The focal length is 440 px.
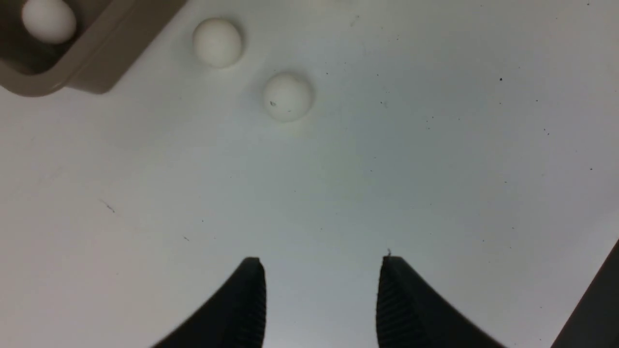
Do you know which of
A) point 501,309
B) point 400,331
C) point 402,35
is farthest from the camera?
point 402,35

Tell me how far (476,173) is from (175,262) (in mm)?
253

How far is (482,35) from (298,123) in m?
0.18

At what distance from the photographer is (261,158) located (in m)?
0.36

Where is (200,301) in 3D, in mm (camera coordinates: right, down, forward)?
(-86, 96, 342)

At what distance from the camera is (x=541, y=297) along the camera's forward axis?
0.33 meters

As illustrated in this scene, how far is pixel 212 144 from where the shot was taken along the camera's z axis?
0.37m

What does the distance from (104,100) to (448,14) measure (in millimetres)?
308

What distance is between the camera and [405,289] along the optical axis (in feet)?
0.31

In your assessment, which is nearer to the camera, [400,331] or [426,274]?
[400,331]

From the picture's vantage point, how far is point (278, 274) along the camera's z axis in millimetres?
344

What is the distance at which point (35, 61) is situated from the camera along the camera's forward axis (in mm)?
359

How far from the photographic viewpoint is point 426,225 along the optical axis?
34.8cm

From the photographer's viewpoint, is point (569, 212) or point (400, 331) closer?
point (400, 331)

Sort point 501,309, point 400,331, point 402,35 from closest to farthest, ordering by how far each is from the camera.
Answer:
point 400,331 → point 501,309 → point 402,35

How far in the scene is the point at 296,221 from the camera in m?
0.35

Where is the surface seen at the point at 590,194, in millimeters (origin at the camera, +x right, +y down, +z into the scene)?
(222, 12, 350)

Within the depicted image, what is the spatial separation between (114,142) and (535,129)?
0.35 metres

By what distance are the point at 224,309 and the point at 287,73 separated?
0.28m

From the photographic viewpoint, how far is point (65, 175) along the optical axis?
14.42 inches

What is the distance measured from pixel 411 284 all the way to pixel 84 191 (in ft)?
1.11

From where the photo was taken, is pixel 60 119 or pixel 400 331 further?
pixel 60 119

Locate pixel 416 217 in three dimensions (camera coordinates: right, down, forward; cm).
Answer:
(8.4, 3.1, 35.0)
